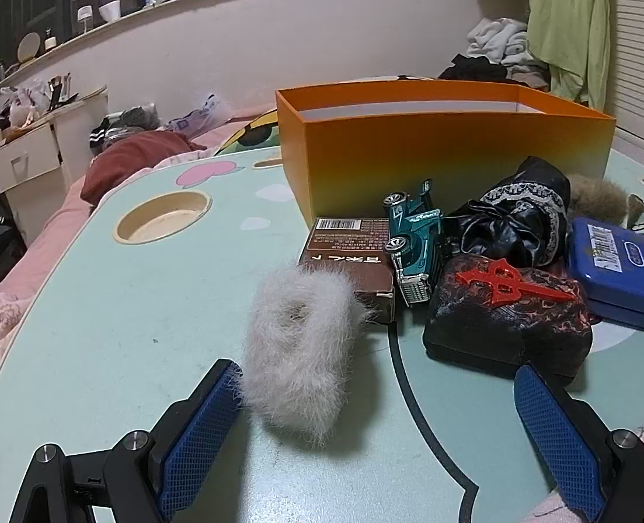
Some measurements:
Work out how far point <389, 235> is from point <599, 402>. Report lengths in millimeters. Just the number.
113
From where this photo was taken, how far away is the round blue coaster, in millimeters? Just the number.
no round blue coaster in this image
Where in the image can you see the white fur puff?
<298, 343>
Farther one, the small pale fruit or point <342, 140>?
no small pale fruit visible
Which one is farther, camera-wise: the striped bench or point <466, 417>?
can't see any striped bench
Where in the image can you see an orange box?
<449, 141>
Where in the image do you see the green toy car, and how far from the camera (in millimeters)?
<416, 241>, 143 millimeters
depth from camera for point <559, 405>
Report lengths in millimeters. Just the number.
73
